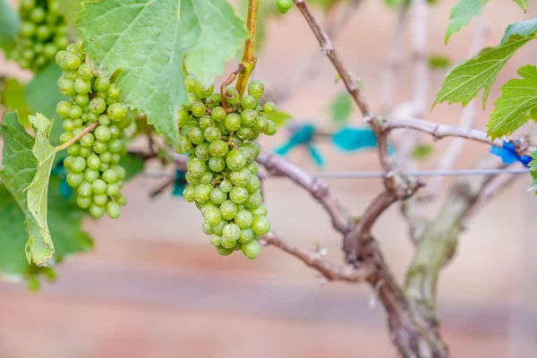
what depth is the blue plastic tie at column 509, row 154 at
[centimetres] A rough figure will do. 74
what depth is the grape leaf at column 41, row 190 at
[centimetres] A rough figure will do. 63
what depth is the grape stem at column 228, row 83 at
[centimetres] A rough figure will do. 60
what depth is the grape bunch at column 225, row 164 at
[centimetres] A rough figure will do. 63
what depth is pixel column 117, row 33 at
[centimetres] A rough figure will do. 61
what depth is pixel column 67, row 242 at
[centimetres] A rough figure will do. 94
